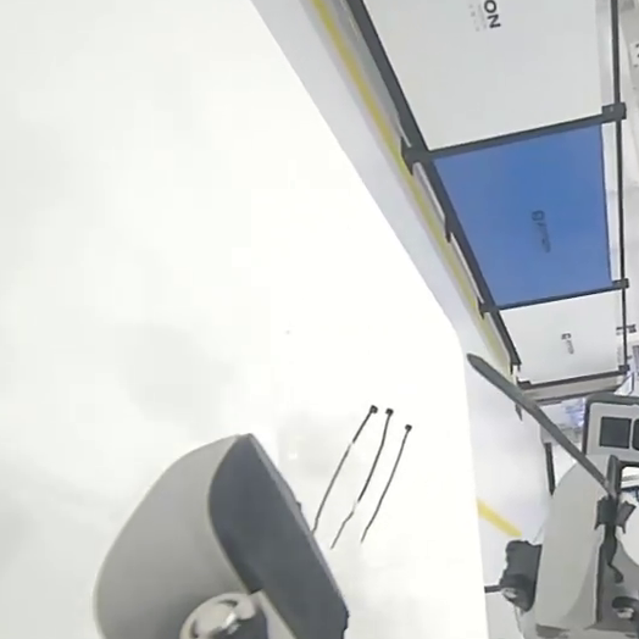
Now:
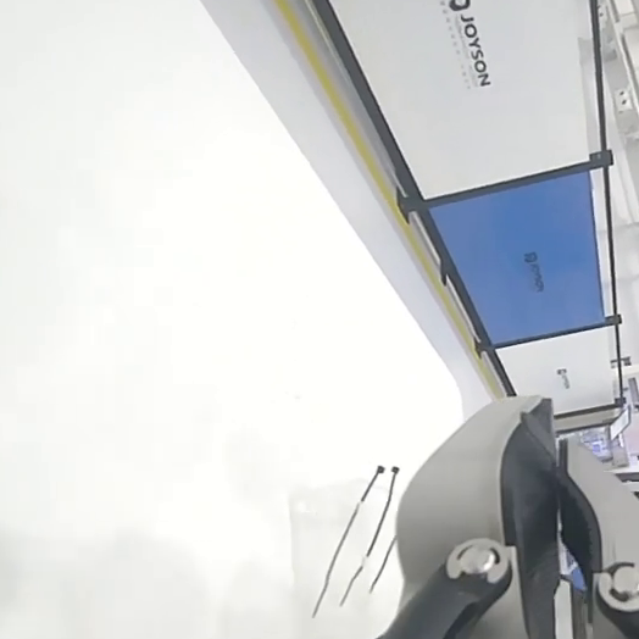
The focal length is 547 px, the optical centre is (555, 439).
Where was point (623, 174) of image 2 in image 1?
[636, 133]
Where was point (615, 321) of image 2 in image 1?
[622, 286]
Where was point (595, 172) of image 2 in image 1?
[607, 127]
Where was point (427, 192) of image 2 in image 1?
[432, 142]
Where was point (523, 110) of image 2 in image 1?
[534, 55]
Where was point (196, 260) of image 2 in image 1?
[173, 174]
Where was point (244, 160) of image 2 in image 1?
[228, 70]
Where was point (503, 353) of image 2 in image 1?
[507, 314]
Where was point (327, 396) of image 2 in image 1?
[319, 337]
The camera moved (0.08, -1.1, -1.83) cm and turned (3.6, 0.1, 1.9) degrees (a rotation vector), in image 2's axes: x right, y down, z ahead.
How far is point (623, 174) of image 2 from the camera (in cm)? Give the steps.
Match in image 1: (636, 133)
Lens distortion: small
Corrected for the turn = (636, 133) rotated by (-3.6, -0.1, -1.9) degrees = (623, 174)
Shift in x = 623 - 623 = 0 px, too small to triangulate
Depth by eye ≈ 605.3 cm
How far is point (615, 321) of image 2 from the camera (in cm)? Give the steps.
Match in image 1: (622, 286)
Lens distortion: small
Corrected for the turn = (622, 286) rotated by (-3.6, -0.1, -1.9) degrees = (616, 320)
Shift in x = 616 - 615 = 1 px, too small to triangulate
Depth by eye ≈ 338.7 cm
